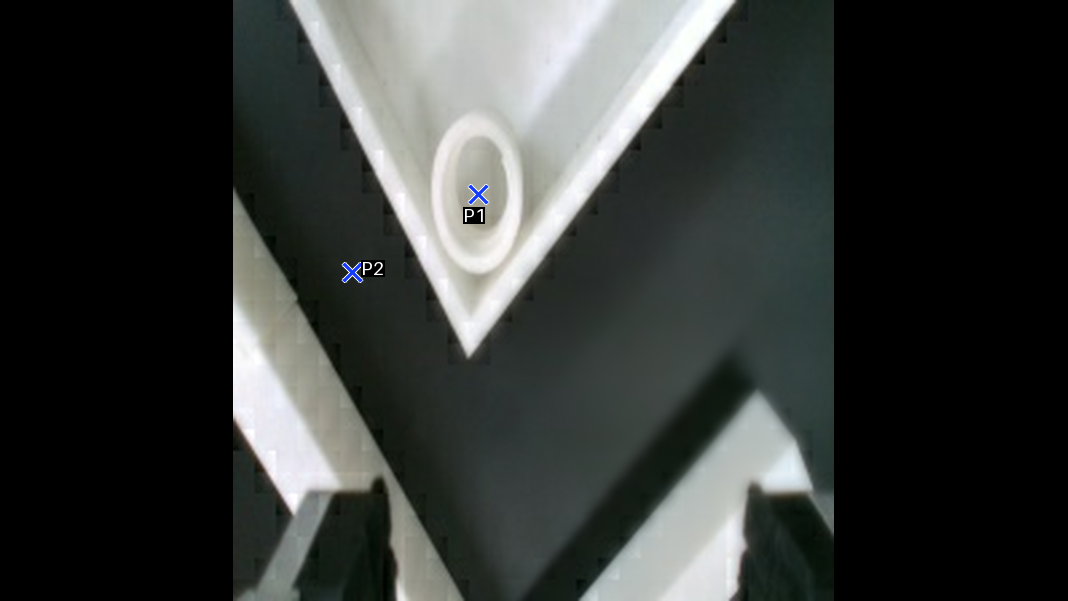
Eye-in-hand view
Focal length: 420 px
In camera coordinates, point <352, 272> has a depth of 0.183 m.
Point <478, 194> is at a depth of 0.183 m.
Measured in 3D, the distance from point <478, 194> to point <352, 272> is 0.057 m.
